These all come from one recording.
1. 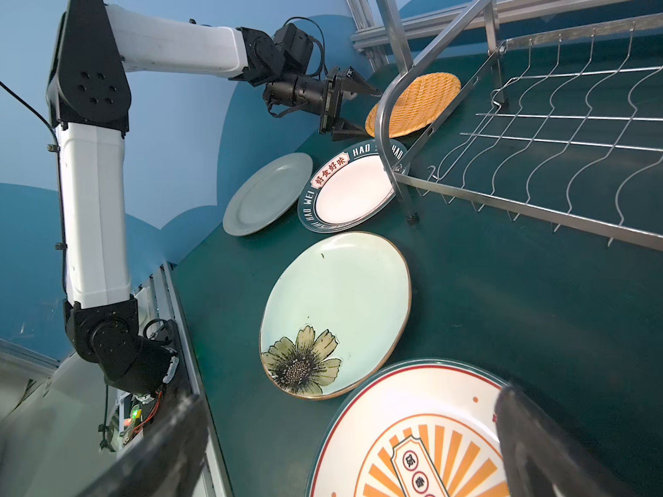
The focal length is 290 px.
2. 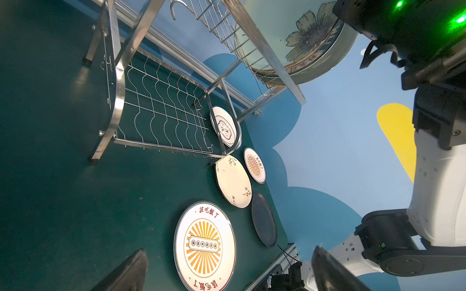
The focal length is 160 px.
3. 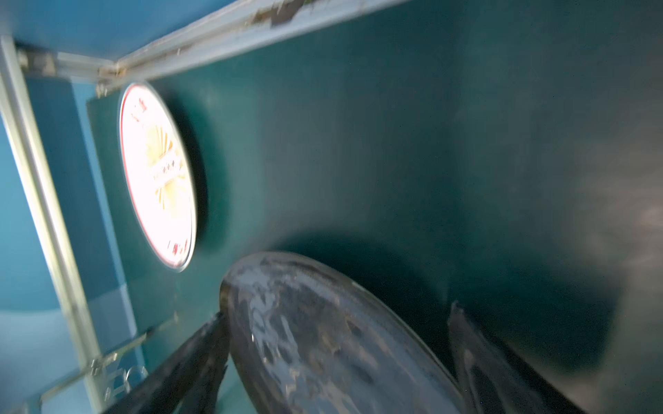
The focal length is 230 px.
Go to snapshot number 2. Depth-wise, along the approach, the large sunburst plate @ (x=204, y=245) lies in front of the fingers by 8 inches.
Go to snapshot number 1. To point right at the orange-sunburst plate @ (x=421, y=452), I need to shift 2 inches to the right and 6 inches down.
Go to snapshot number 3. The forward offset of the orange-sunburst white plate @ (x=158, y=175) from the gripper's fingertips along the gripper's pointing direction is 7 inches.
